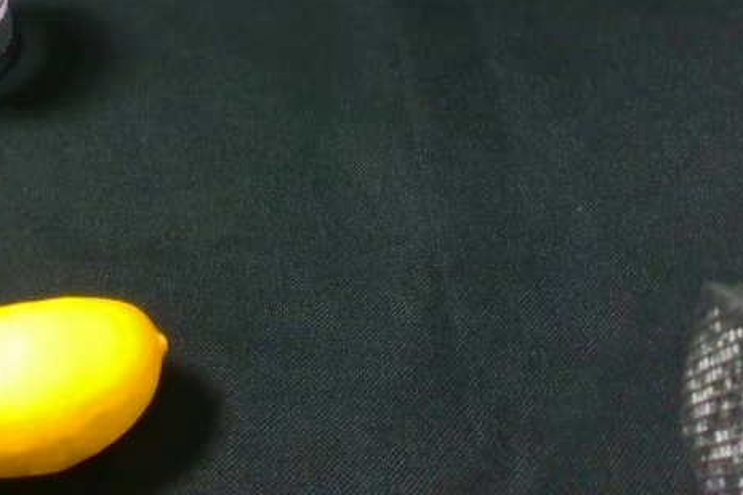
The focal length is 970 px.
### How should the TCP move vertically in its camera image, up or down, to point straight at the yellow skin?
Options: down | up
down

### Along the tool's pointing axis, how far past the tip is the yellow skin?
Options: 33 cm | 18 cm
18 cm

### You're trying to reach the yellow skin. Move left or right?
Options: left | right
left

